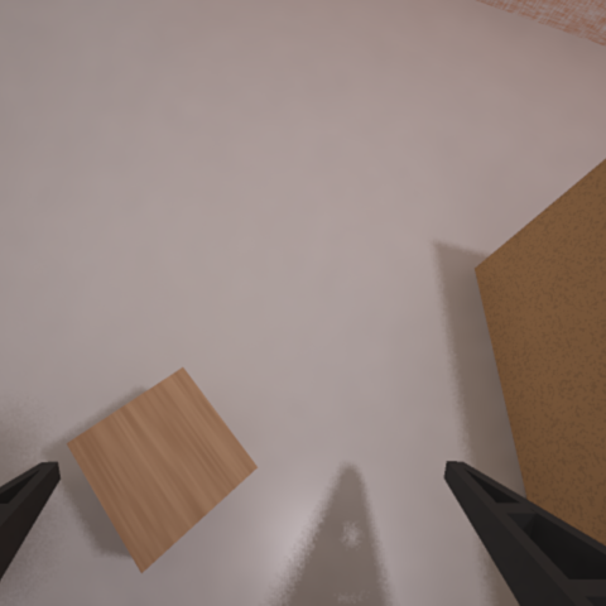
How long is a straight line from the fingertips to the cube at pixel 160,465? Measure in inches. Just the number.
1
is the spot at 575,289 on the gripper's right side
Yes
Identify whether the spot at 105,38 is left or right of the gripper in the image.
left
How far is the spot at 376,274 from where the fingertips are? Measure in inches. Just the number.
4
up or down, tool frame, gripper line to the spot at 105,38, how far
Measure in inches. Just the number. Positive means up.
7
